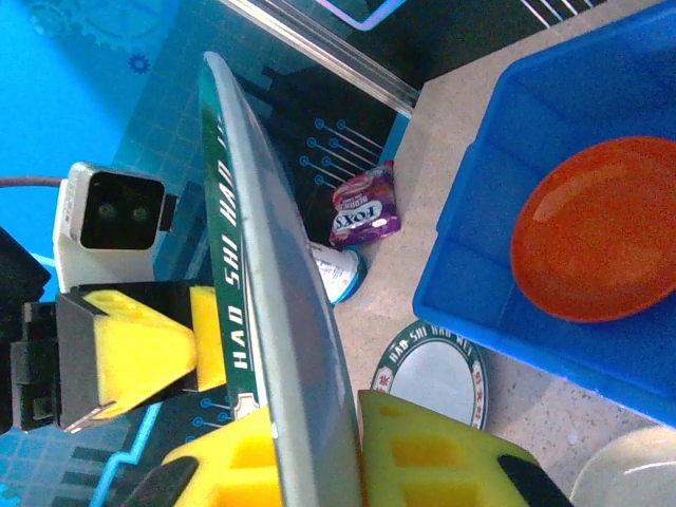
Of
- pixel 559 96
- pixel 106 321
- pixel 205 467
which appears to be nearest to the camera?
pixel 205 467

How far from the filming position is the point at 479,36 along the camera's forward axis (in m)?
0.561

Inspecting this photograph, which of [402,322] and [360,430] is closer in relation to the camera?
[360,430]

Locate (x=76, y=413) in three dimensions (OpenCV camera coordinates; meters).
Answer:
(-0.109, 0.065, 0.169)

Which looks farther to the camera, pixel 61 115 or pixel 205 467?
pixel 61 115

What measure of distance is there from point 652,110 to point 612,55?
7.1 cm

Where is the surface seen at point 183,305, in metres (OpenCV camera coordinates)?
(-0.088, 0.027, 0.232)

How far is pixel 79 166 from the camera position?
8.29 inches

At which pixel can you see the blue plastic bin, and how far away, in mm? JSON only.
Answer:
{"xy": [475, 212], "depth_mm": 368}

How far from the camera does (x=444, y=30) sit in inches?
22.77

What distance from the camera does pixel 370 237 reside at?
0.660 meters

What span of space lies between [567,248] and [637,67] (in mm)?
141

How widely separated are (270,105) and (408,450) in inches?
28.21

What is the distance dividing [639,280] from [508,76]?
7.91 inches

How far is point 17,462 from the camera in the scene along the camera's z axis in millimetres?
630

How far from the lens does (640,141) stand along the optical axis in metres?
0.310

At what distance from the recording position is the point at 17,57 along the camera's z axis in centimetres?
57.2

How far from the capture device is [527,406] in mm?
341

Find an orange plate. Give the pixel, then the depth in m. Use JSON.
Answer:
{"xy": [602, 226], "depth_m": 0.326}
